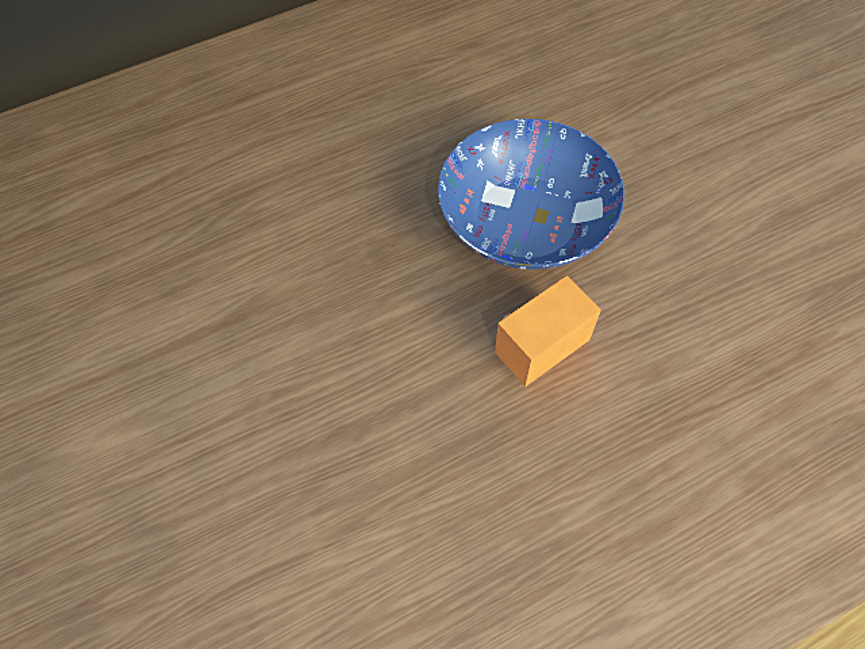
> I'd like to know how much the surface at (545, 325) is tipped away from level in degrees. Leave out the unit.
0
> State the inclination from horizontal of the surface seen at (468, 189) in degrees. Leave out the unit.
41
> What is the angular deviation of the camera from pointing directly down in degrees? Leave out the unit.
28
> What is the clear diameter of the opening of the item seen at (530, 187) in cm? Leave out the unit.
14.2
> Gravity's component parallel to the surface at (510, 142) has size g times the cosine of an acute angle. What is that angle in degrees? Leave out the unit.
38
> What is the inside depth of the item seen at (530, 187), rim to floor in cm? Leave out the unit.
3.7
